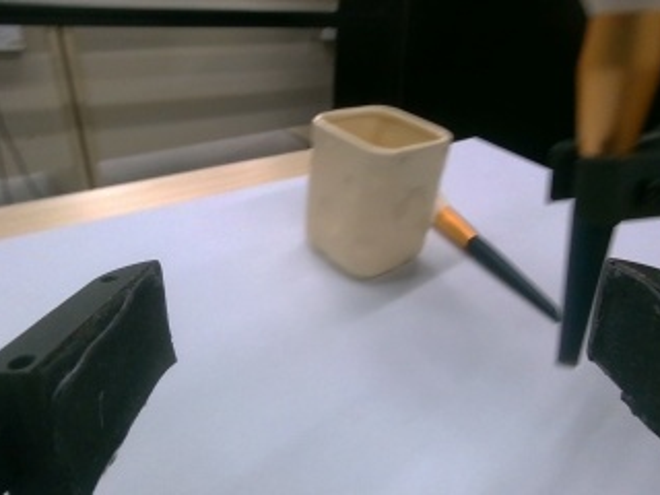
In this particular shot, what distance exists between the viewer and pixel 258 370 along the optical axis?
10.56 inches

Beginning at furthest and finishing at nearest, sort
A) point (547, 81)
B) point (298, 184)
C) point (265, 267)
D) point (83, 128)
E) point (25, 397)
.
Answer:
point (83, 128) → point (547, 81) → point (298, 184) → point (265, 267) → point (25, 397)

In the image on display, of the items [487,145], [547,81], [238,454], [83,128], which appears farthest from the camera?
[83,128]

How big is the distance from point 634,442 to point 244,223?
318 mm

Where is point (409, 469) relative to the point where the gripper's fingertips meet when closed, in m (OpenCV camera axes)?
(0.030, 0.105, 0.113)

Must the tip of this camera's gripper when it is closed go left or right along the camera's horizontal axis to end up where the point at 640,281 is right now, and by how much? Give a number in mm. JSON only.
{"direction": "right", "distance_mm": 45}

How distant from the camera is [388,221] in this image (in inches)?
12.53

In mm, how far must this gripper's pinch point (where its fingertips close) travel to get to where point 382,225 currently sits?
208

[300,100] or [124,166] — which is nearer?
[124,166]

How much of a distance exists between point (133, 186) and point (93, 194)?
0.039 metres

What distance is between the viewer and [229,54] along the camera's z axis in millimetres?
1521

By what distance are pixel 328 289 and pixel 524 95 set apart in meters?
0.857

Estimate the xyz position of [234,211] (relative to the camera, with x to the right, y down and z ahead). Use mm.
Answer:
(-88, -33, 413)

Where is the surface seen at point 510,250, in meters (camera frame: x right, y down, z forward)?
(0.166, 0.003, 0.410)

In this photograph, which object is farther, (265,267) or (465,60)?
(465,60)

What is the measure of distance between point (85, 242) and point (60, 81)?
1.171 metres

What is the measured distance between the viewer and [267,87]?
1.671 m

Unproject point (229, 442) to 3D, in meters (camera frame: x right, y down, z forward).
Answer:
(-0.051, 0.100, 0.228)

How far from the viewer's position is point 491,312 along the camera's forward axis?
13.23 inches

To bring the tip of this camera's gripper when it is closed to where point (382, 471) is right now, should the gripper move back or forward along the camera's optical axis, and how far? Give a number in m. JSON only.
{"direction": "forward", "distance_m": 0.111}

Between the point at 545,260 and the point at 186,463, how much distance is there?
335 millimetres

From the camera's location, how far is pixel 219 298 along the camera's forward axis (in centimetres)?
31.6

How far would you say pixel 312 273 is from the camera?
1.152 ft

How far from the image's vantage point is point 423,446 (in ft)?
0.783

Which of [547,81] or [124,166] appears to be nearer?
[547,81]

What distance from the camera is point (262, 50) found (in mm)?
1583

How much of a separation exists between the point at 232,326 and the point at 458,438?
0.153 meters
